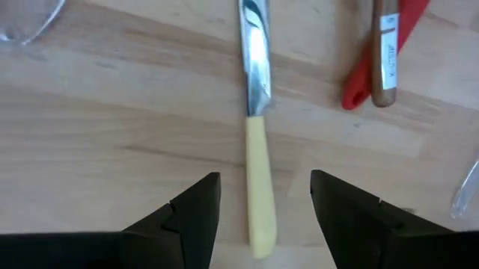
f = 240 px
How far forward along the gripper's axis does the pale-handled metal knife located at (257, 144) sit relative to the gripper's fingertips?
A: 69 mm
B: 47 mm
B
